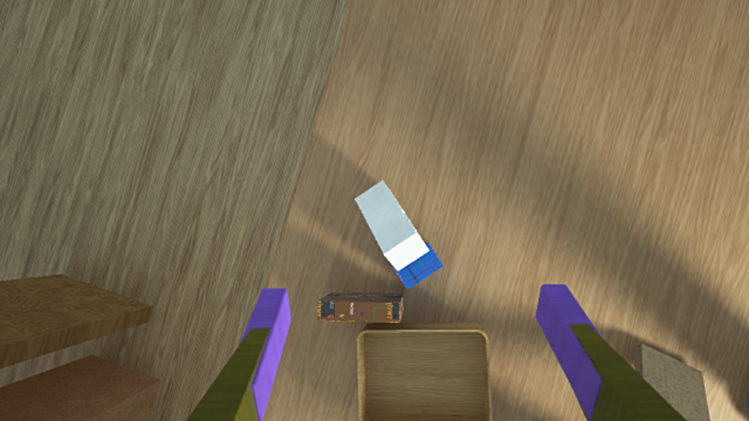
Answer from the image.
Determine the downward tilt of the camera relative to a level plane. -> approx. 82°
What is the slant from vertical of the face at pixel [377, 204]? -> approx. 51°
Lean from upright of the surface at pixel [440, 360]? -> approx. 90°
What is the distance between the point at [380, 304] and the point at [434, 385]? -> approx. 142 millimeters
